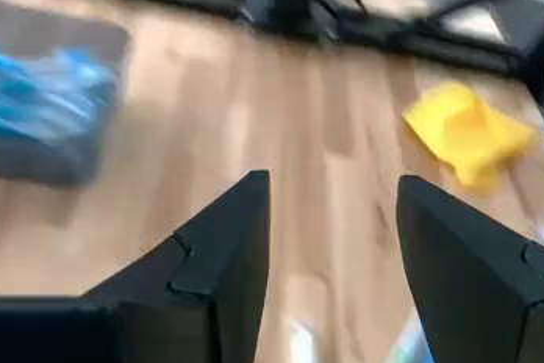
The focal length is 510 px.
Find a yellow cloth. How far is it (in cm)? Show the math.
Location: (471, 135)
Edge pixels: (432, 91), (503, 161)
Span in the image = √((503 - 432)² + (161 - 91)²) = 100 px
Actual span ≈ 11.5 cm
Depth = focal length × actual span / span in the image = 510 × 11.5 / 100 = 58.6 cm
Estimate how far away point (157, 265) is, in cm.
6.7
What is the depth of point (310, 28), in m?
0.67
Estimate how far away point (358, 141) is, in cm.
56.4
